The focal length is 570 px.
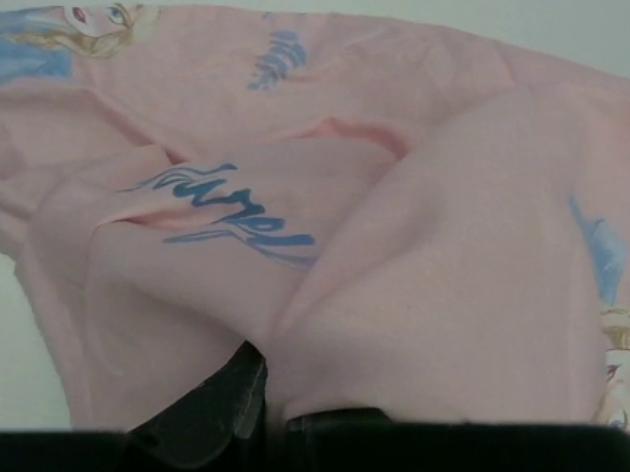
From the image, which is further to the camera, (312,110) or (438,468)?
(312,110)

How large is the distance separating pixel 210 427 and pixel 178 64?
1.109ft

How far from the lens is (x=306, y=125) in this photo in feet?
1.128

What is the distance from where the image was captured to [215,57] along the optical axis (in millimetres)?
378

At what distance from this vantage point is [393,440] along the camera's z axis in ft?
0.109

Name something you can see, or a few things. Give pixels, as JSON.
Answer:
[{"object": "pink pillowcase", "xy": [403, 203]}]

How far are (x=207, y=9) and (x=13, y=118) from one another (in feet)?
0.493

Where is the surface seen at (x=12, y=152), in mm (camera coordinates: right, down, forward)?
(-185, -51, 345)

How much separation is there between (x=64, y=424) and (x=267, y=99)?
0.233m

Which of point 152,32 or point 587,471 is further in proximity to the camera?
point 152,32

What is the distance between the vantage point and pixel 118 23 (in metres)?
0.385

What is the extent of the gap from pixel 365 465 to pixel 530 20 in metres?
0.524

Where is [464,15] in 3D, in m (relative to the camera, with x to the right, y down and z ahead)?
(0.121, -0.179, 0.469)

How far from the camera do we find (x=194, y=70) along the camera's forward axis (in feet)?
1.227

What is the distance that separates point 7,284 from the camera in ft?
1.127

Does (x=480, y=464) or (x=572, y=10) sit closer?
(x=480, y=464)

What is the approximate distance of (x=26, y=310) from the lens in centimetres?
34.2

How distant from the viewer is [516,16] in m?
0.482
